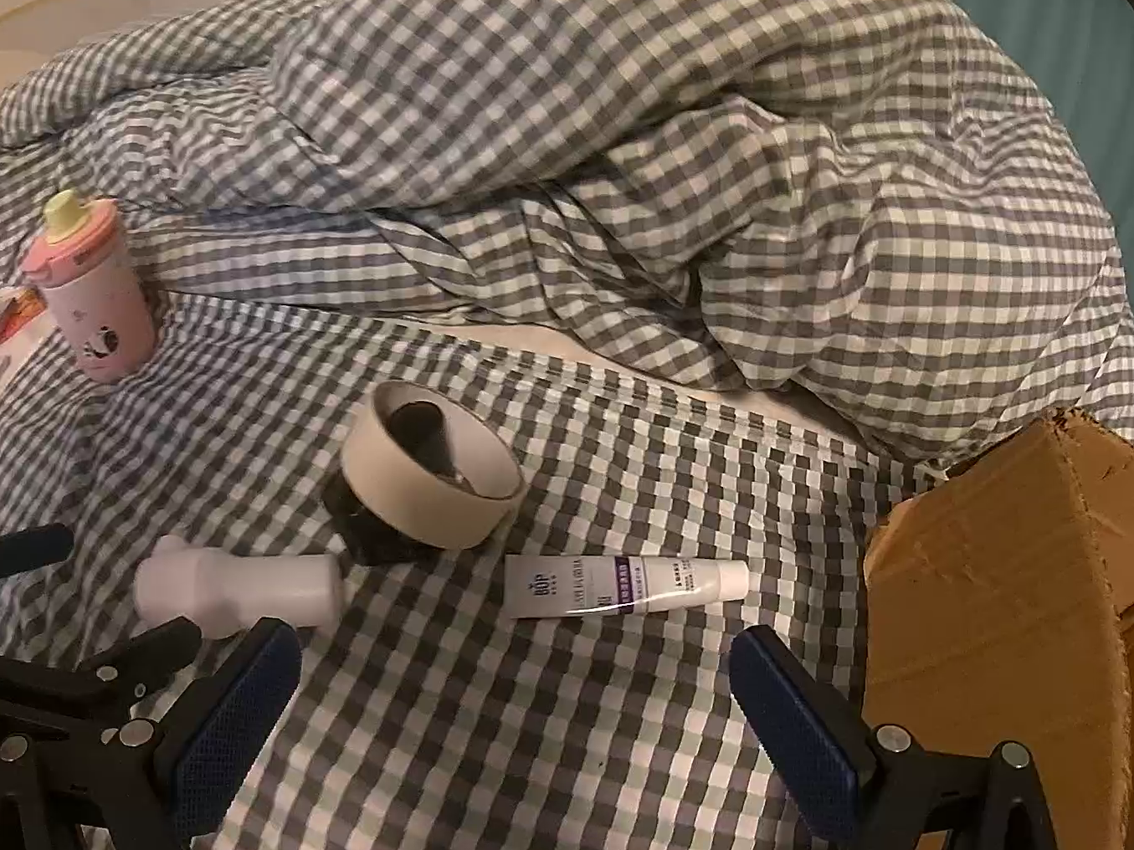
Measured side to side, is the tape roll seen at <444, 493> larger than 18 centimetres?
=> no
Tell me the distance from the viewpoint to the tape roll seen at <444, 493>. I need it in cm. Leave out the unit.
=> 20.1
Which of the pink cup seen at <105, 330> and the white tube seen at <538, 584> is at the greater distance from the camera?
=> pink cup
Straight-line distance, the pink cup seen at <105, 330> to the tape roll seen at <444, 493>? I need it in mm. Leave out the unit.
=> 335
